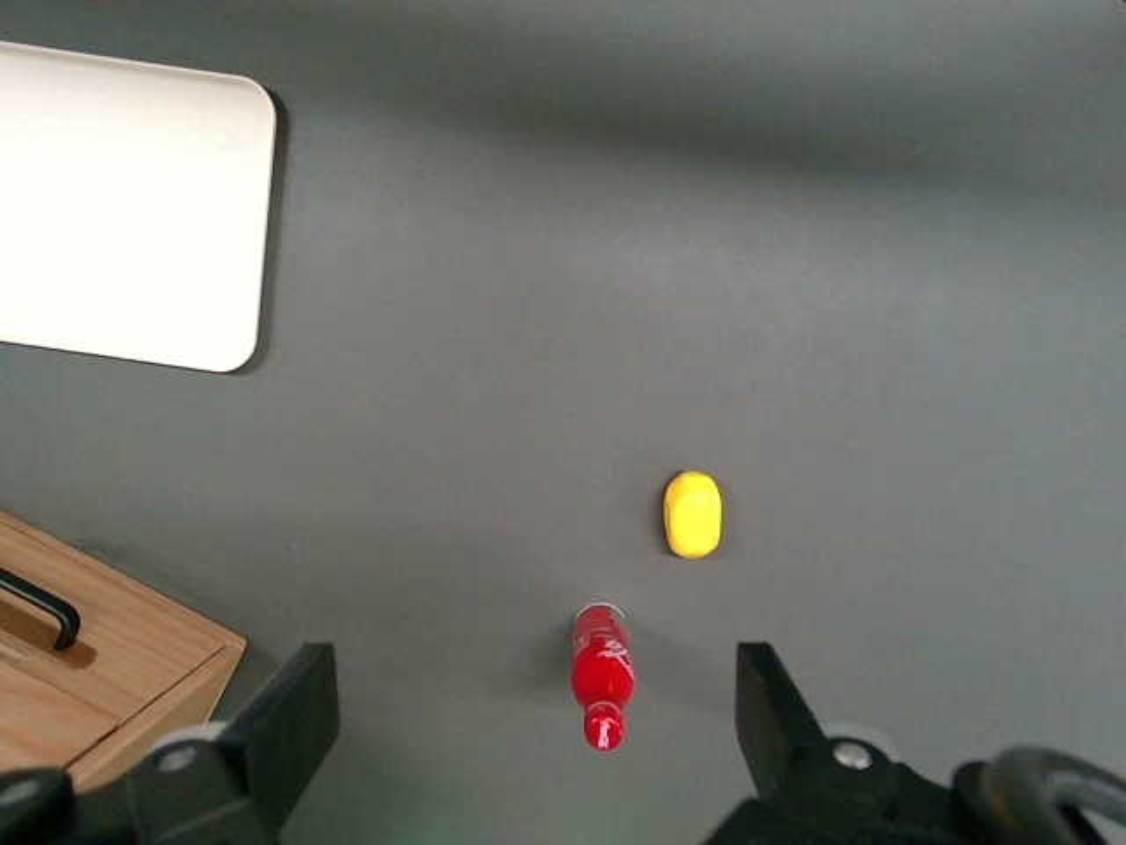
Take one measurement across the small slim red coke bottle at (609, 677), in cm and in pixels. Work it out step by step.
Real span ~ 4.8 cm
Edge pixels: (572, 677), (632, 677)
Apparent span = 632 - 572 = 60 px
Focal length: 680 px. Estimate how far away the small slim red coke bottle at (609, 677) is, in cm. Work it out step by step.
Depth = focal length * real span / apparent span = 680 * 4.8 / 60 = 54.4 cm
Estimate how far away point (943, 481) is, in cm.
64.5
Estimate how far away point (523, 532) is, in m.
0.65
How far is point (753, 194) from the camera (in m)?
0.62
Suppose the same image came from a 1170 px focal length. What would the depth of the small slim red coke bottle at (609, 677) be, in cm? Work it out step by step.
Depth = focal length * real span / apparent span = 1170 * 4.8 / 60 = 93.6 cm
